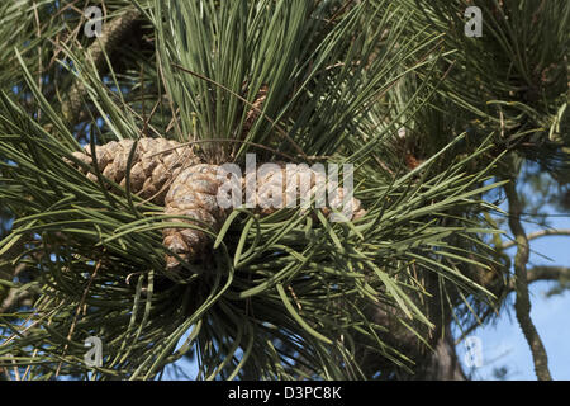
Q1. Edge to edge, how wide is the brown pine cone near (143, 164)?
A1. 4.6 centimeters

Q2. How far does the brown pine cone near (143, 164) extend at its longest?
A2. 10.0 centimeters

